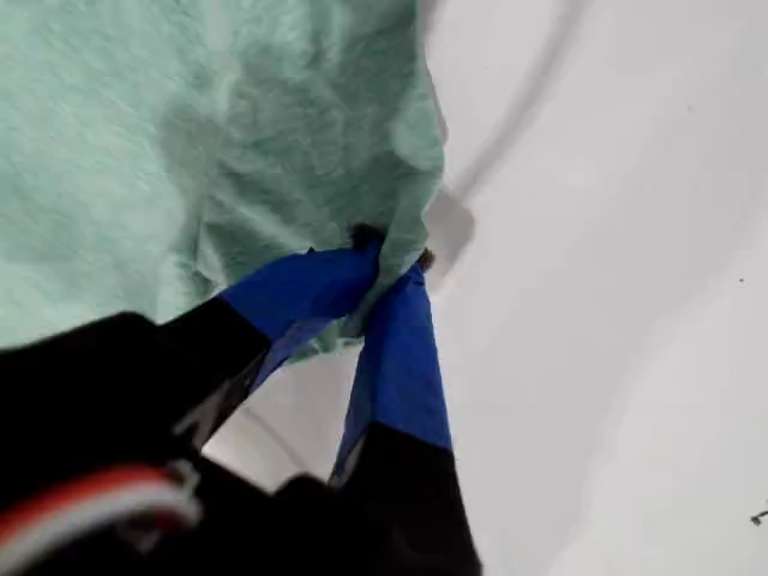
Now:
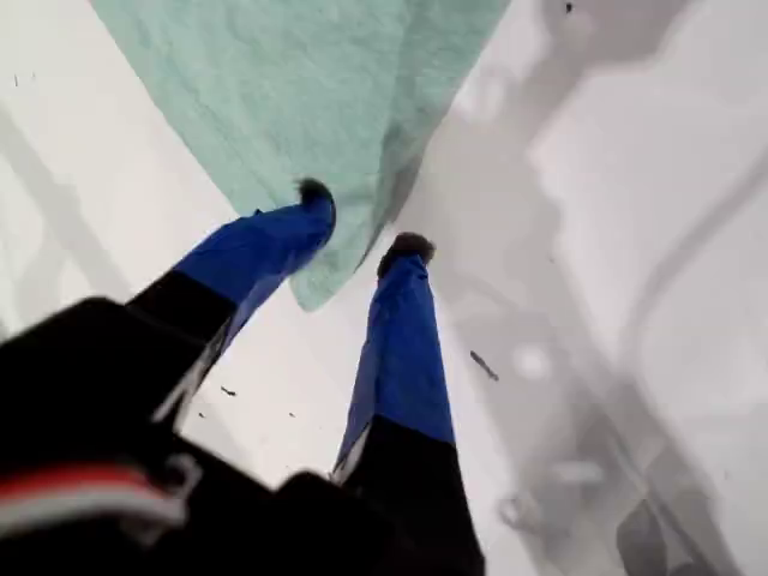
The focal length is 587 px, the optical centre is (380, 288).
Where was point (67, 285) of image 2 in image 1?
out of view
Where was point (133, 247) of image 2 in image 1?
out of view
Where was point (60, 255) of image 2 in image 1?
out of view
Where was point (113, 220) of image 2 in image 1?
out of view
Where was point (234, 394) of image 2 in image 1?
out of view
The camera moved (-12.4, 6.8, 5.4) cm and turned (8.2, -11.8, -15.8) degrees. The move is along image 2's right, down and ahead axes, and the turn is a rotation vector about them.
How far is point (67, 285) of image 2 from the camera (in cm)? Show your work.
Match in image 1: out of view, so can't triangulate
Estimated depth ≈ 39.7 cm
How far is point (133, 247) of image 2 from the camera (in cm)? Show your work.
Match in image 1: out of view, so can't triangulate
Estimated depth ≈ 35.0 cm
